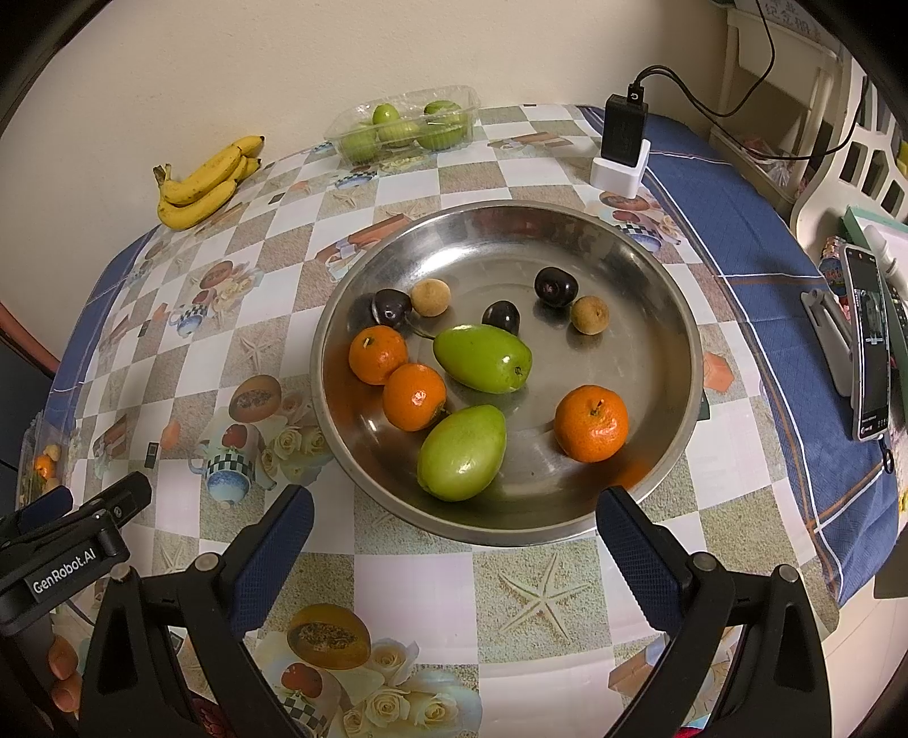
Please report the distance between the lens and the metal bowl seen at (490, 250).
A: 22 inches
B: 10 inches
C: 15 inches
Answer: B
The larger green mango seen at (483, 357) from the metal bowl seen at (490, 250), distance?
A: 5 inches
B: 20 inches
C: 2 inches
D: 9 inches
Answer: A
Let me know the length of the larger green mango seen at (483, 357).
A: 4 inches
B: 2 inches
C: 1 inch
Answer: B
